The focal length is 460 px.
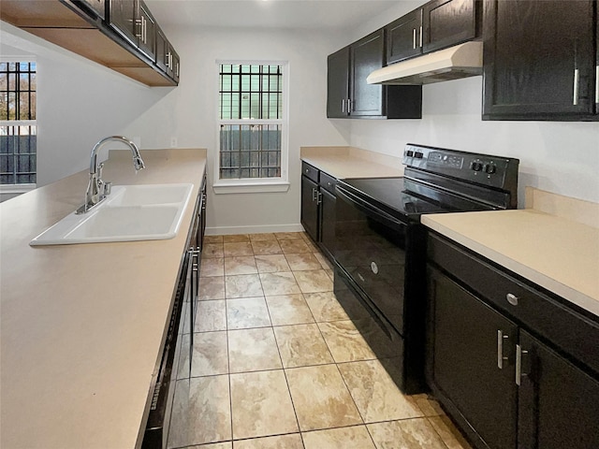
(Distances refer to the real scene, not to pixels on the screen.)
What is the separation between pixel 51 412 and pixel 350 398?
1.76 meters

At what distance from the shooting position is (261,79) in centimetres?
520

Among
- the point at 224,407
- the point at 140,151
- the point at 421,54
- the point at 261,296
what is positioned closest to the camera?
the point at 224,407

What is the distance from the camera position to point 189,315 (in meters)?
1.66

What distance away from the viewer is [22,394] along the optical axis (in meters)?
0.72

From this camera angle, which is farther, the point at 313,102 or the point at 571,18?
the point at 313,102

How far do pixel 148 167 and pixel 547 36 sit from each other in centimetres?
327

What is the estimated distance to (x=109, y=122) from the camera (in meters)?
4.77

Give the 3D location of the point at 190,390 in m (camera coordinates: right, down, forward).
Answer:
(-0.53, 0.80, 2.24)

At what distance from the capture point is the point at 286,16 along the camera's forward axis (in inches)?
171

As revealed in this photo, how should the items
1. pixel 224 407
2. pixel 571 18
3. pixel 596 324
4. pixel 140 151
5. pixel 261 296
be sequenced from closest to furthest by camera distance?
pixel 596 324 < pixel 571 18 < pixel 224 407 < pixel 261 296 < pixel 140 151

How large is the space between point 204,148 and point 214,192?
0.50m

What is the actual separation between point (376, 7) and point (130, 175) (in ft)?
8.22

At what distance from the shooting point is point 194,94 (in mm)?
4902

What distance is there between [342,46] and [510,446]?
4528mm

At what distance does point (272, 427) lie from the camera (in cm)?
201

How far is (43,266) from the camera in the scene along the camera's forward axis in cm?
135

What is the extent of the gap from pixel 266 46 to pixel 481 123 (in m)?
3.01

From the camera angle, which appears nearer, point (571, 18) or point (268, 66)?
point (571, 18)

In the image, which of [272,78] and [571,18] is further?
[272,78]

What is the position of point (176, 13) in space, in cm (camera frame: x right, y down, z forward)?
(-112, -192, 420)

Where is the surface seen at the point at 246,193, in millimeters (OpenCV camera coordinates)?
(-602, -357, 5258)

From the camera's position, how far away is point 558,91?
158 centimetres
